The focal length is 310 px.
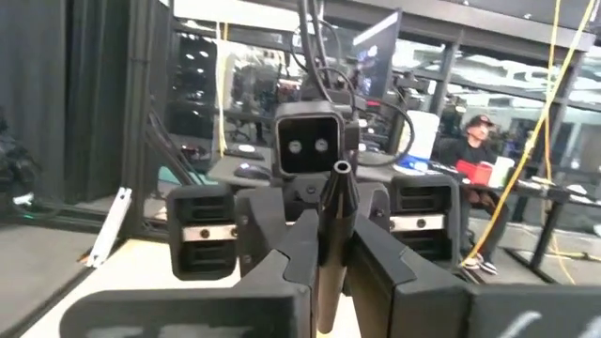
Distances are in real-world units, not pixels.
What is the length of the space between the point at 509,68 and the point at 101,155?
168.97 inches

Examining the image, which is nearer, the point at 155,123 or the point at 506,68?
the point at 155,123

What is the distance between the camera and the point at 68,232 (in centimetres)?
60.1

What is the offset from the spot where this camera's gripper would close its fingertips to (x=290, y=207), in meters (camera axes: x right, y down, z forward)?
(-0.020, 0.006, 0.082)

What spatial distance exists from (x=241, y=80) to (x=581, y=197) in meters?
3.415

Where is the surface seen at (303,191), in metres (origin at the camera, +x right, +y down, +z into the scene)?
(-0.002, 0.013, 0.190)

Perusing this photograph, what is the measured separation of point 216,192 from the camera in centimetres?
18.4

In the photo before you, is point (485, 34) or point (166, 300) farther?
point (485, 34)

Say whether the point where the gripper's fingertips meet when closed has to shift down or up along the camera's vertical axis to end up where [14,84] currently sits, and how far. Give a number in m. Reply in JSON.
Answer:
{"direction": "up", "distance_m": 0.541}

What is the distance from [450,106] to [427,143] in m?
2.934

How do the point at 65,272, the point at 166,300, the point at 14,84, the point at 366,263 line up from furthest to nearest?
the point at 14,84
the point at 65,272
the point at 366,263
the point at 166,300

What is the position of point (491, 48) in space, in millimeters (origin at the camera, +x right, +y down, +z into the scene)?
(2078, -1360, 3392)

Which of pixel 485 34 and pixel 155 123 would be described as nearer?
pixel 155 123

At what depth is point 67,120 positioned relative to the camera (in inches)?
86.48

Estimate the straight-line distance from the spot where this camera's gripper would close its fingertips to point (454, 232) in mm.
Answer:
99

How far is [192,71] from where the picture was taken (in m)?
3.425

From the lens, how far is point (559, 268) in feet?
9.610

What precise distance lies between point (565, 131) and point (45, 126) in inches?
196.98

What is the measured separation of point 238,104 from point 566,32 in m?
3.701

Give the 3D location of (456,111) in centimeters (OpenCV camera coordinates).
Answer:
(178.5, -69.1, 360.3)

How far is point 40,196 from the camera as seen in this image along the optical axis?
65.9 centimetres

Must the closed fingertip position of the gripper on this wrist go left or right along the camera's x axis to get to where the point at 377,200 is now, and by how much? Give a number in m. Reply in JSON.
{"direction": "right", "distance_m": 0.030}

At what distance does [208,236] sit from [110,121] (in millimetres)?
2890

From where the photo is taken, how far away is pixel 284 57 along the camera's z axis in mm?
3403

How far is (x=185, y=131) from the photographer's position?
11.602ft

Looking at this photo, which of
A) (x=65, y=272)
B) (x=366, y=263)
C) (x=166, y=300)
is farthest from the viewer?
(x=65, y=272)

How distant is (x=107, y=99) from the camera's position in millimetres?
2469
